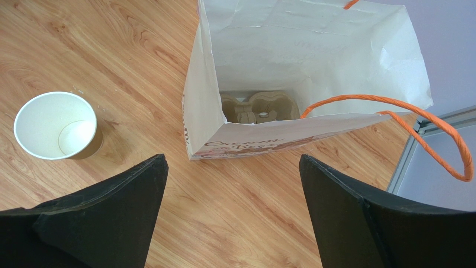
* **the white paper bag at 311,49 offset left or right of the jaws:** 0.10 m right
* **forward fingertip travel left to the white paper bag at 311,49:** 0.20 m
